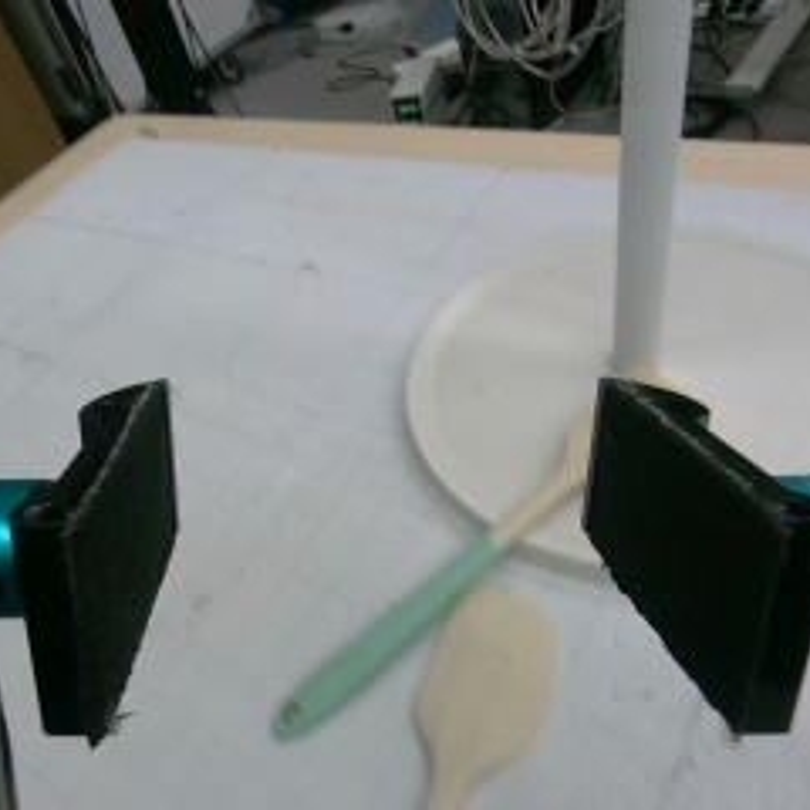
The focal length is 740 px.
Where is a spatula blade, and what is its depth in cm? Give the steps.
Pixel: (484, 686)
Edge pixels: (419, 681), (539, 727)
Size in pixels = √((539 − 419)² + (727 − 681)²) = 129 px
Actual size ≈ 4.2 cm
Depth = focal length × actual size / size in pixels = 740 × 4.2 / 129 = 24.1 cm
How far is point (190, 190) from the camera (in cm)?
58.5
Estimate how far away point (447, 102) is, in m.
1.81
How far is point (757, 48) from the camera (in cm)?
156.1
